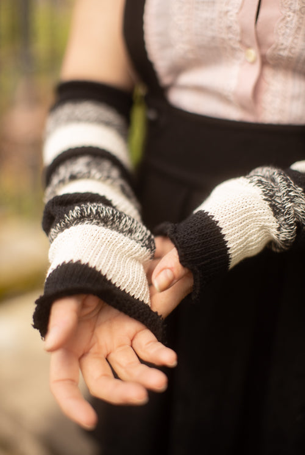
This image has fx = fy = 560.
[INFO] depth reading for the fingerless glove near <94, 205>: 52.9 cm
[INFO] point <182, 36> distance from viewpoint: 58.7 cm
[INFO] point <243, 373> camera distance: 64.7 cm
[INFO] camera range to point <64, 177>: 59.7 cm
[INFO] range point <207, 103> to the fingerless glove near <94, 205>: 19.4 cm
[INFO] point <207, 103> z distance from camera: 62.8 cm
